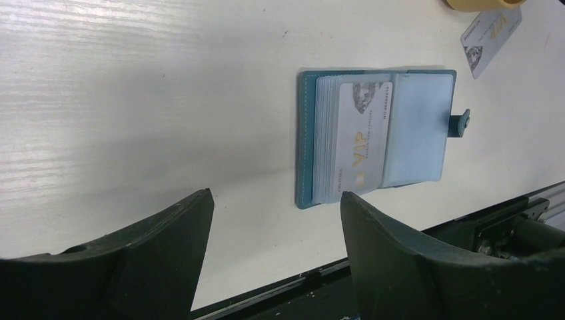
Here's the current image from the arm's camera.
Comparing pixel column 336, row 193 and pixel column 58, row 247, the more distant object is pixel column 336, row 193.
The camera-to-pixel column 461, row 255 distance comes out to 6.7 cm.
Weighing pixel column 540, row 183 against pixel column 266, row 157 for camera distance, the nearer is pixel column 266, row 157.
